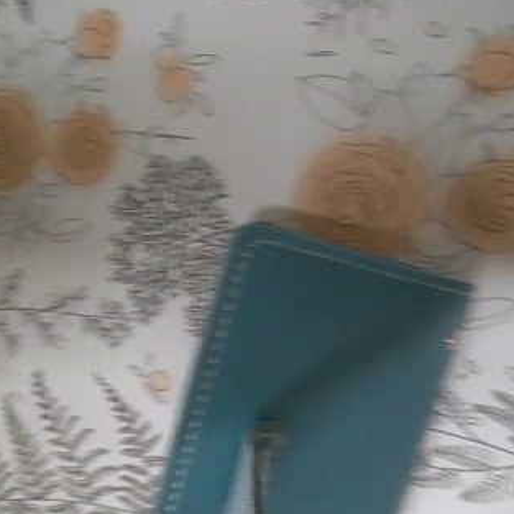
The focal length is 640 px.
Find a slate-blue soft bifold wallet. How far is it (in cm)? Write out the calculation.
Pixel: (329, 337)
Edges: (185, 406), (407, 475)
Size in the image = √((407 − 185)² + (475 − 406)²) = 232 px
Actual size ≈ 7.8 cm
Distance from the camera = focal length × actual size / size in the image = 640 × 7.8 / 232 = 21.5 cm
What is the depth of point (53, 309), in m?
0.25
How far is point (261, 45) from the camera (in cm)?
20.5
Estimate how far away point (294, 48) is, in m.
0.20
